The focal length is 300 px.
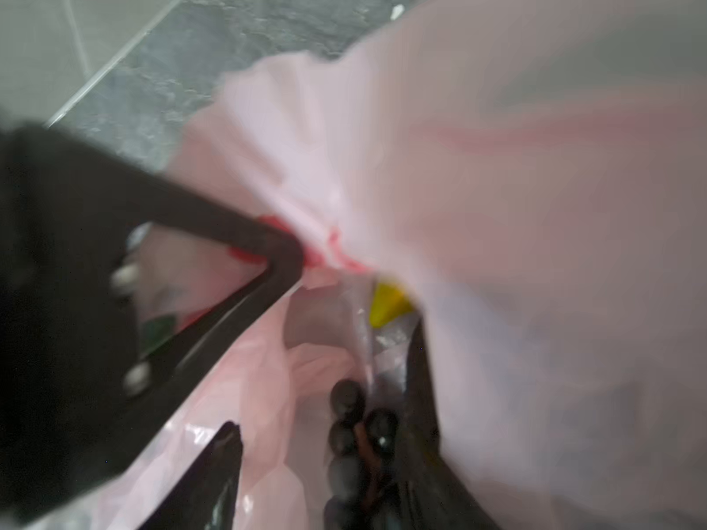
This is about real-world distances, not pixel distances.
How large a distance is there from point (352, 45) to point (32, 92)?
1.141 feet

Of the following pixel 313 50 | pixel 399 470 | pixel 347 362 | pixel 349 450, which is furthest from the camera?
pixel 313 50

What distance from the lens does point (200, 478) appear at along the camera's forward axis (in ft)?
0.213

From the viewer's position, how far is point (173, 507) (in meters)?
0.057

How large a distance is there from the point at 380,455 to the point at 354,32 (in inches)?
9.25

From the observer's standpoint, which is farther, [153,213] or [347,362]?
[347,362]

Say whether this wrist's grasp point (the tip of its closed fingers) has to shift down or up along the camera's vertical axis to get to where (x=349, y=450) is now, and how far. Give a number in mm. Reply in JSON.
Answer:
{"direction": "down", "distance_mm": 29}

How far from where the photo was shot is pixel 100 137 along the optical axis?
225mm

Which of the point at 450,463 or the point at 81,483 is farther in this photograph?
the point at 450,463

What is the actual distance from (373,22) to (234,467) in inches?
9.43

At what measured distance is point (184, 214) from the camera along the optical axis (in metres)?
0.064

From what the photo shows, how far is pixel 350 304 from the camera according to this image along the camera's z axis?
168 mm

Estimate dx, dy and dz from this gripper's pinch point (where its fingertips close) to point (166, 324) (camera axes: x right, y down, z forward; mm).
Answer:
(-38, -35, -19)

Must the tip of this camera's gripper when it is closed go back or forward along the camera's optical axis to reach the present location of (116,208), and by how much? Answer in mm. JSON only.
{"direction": "back", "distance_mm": 44}

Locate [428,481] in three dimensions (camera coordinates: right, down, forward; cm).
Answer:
(1.6, 4.6, 6.9)

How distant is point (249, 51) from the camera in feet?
0.696

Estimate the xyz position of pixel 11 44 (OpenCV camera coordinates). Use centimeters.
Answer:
(-32.1, -19.5, 24.2)

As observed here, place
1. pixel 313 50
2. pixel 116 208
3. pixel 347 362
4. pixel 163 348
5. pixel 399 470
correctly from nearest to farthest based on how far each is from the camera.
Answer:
1. pixel 116 208
2. pixel 163 348
3. pixel 399 470
4. pixel 347 362
5. pixel 313 50

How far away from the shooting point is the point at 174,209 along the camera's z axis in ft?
0.201

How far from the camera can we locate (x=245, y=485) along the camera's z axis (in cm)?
14.1

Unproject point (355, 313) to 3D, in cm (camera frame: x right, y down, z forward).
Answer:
(0.0, 2.5, 16.7)

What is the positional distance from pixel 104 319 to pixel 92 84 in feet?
1.025

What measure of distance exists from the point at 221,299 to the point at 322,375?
9.1 cm

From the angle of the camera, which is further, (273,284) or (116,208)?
(273,284)

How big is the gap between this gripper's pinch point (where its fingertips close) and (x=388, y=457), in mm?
59

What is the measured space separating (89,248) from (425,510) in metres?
0.088

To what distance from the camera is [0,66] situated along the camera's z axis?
248 millimetres
